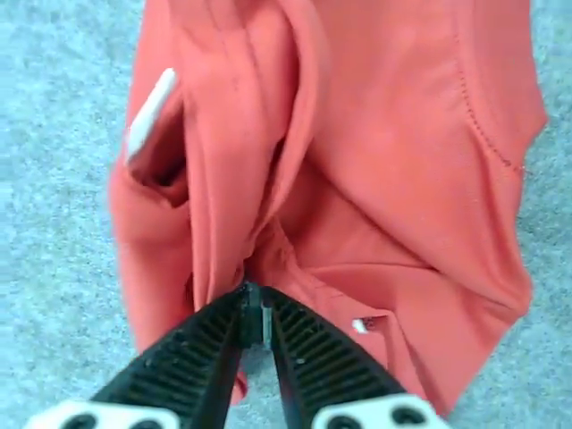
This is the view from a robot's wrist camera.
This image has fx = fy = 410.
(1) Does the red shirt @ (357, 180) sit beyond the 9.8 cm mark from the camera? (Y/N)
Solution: Y
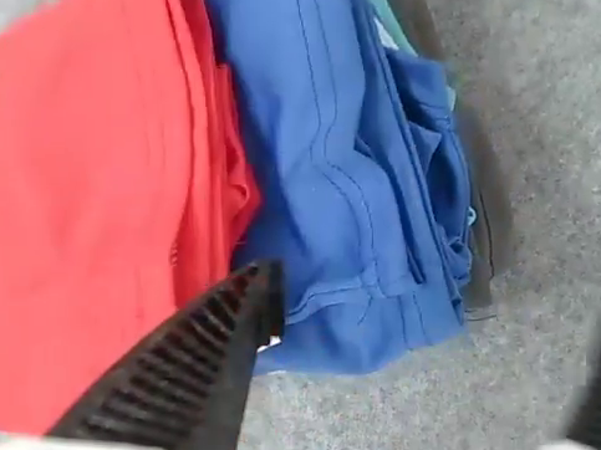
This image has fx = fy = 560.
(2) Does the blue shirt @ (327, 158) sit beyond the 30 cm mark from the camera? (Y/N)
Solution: N
